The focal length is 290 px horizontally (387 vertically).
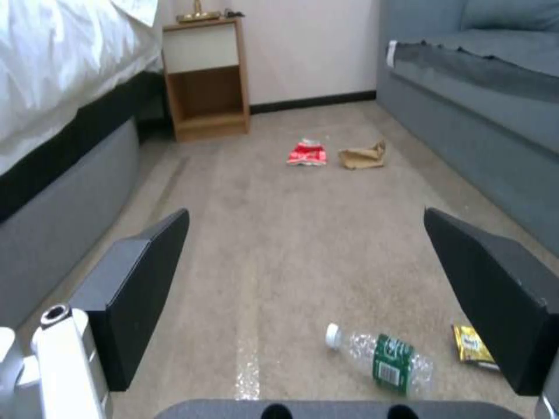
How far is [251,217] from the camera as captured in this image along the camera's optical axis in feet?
3.008

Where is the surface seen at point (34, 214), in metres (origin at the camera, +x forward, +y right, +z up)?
(0.672, -0.585, -0.005)

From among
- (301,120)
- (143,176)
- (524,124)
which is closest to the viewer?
(524,124)

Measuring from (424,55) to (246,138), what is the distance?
857 millimetres

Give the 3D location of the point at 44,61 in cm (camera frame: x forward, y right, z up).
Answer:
(66.3, -55.1, 26.4)

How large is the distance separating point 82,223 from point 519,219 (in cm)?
121.8

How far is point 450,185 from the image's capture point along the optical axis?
955 millimetres

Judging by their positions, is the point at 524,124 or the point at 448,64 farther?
the point at 448,64

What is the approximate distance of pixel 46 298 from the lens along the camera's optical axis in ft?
2.320

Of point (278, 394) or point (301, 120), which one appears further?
point (301, 120)

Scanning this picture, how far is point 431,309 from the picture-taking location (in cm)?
58.7

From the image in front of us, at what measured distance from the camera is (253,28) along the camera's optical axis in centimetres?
167.9

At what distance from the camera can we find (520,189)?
0.721 metres

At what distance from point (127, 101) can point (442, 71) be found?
4.024 feet

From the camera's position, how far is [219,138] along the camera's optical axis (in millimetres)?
1553

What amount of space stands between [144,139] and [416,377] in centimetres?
165.9

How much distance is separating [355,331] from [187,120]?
1.340 m

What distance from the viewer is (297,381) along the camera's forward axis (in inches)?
19.62

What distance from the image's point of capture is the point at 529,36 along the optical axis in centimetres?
102.5

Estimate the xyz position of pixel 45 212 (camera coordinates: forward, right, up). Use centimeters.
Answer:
(70.3, -58.2, -0.2)

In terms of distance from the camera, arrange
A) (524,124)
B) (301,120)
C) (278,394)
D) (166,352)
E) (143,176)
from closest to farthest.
(278,394) → (166,352) → (524,124) → (143,176) → (301,120)

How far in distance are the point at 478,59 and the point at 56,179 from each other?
121.6 centimetres

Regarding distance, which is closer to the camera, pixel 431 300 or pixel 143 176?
pixel 431 300
